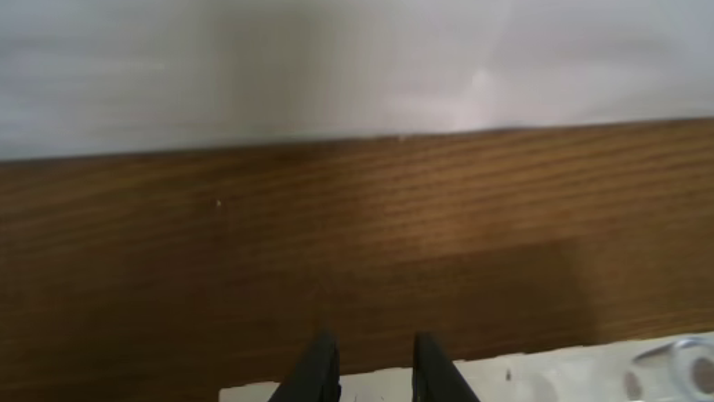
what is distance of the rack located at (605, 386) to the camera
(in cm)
14.4 centimetres
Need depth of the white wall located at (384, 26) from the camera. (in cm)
20.8 centimetres
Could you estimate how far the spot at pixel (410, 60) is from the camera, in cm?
22.9 centimetres
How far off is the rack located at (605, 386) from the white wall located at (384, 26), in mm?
171 millimetres
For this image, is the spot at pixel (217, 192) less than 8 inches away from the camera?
no
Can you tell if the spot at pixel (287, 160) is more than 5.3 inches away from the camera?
yes
